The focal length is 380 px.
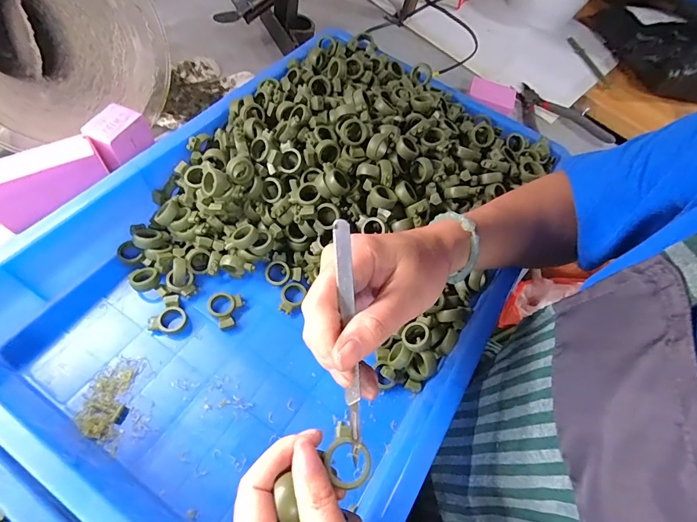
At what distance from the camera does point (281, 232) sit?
1.293 feet

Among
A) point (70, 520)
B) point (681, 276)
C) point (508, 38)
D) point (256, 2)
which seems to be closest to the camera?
point (681, 276)

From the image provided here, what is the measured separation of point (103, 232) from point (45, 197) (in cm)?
7.7

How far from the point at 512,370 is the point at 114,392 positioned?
12.97 inches

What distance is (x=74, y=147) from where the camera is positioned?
1.263ft

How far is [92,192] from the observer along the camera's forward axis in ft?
1.144

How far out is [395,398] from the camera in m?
0.366

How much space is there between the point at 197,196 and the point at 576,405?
13.99 inches

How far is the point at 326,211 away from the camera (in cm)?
38.7

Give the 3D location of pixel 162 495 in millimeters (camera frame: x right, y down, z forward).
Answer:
(-146, 185, 298)

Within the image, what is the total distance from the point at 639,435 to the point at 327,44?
0.517m

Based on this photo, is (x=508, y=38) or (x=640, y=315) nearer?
(x=640, y=315)

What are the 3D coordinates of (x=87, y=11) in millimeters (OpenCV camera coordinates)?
(-300, -287, 436)

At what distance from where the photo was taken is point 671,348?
17.8 centimetres

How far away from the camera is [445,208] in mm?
385

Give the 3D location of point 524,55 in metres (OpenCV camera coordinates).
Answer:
(0.334, -0.391, 0.720)

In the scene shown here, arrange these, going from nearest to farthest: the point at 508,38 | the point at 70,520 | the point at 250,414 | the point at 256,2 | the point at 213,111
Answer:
the point at 70,520, the point at 250,414, the point at 213,111, the point at 256,2, the point at 508,38

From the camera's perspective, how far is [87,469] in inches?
10.06

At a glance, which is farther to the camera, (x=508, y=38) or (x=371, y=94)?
(x=508, y=38)

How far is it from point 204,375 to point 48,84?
0.416 meters

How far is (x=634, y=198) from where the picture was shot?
0.858ft

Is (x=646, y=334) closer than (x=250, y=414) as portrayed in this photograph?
Yes

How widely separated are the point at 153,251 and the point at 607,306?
0.387m
